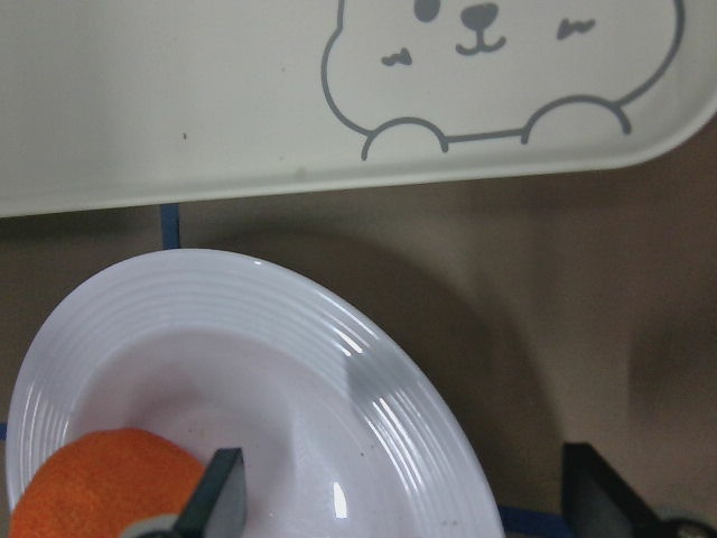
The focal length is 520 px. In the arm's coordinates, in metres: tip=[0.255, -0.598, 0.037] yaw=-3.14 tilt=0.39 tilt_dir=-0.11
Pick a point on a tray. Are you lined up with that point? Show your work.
Tray: pixel (138, 101)
Going straight down, the gripper lands at: (406, 452)
Offset right in the picture ≈ -0.124 m
Offset up in the picture ≈ 0.128 m
Picture right, in the arm's axes = (cos(yaw), sin(yaw)) = (cos(-3.14), sin(-3.14)) = (-1.000, -0.002)
Picture up, in the arm's axes = (-sin(yaw), cos(yaw)) = (0.002, -1.000)
Move = offset right × picture right + offset up × picture up = -0.124 × (-1.000, -0.002) + 0.128 × (0.002, -1.000) = (0.124, -0.128) m
New position = tip + move = (0.255, -0.598) + (0.124, -0.128) = (0.379, -0.726) m
Distance to move = √(0.124² + (-0.128)²) = 0.178 m
Lined up (within 0.02 m)? 0.178 ≥ 0.02, so no
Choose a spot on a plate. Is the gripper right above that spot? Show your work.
Plate: pixel (210, 350)
Going straight down, the gripper lands at: (406, 452)
Offset right in the picture ≈ -0.084 m
Offset up in the picture ≈ 0.025 m
Picture right, in the arm's axes = (cos(yaw), sin(yaw)) = (cos(-3.14), sin(-3.14)) = (-1.000, -0.002)
Picture up, in the arm's axes = (-sin(yaw), cos(yaw)) = (0.002, -1.000)
Move = offset right × picture right + offset up × picture up = -0.084 × (-1.000, -0.002) + 0.025 × (0.002, -1.000) = (0.084, -0.025) m
New position = tip + move = (0.255, -0.598) + (0.084, -0.025) = (0.339, -0.623) m
Distance to move = √(0.084² + (-0.025)²) = 0.088 m
Lined up (within 0.02 m)? 0.088 ≥ 0.02, so no
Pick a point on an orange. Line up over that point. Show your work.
Orange: pixel (113, 479)
Going straight down, the gripper lands at: (406, 452)
Offset right in the picture ≈ -0.102 m
Offset up in the picture ≈ -0.016 m
Picture right, in the arm's axes = (cos(yaw), sin(yaw)) = (cos(-3.14), sin(-3.14)) = (-1.000, -0.002)
Picture up, in the arm's axes = (-sin(yaw), cos(yaw)) = (0.002, -1.000)
Move = offset right × picture right + offset up × picture up = -0.102 × (-1.000, -0.002) + (-0.016) × (0.002, -1.000) = (0.102, 0.016) m
New position = tip + move = (0.255, -0.598) + (0.102, 0.016) = (0.357, -0.582) m
Distance to move = √(0.102² + 0.016²) = 0.103 m
Lined up before moving (within 0.02 m)? 0.103 ≥ 0.02, so no
